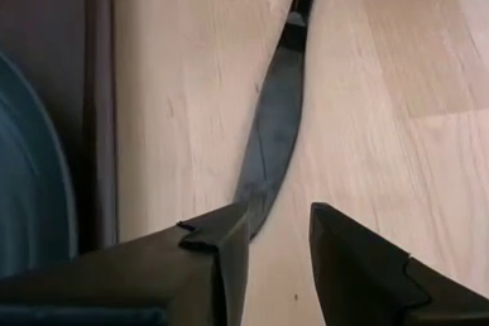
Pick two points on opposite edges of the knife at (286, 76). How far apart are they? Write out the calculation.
Physical span: about 1.7 cm
Edge pixels: (266, 71), (302, 80)
Apparent span = sqrt((302 - 266)^2 + (80 - 71)^2) = 37 px
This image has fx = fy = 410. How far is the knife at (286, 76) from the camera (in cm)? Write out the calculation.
Depth = focal length * physical span / apparent span = 410 * 1.7 / 37 = 18.8 cm
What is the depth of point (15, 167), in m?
0.17
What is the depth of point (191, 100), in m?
0.19
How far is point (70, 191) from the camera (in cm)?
13.9
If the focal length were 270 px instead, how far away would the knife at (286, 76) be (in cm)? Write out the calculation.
Depth = focal length * physical span / apparent span = 270 * 1.7 / 37 = 12.4 cm
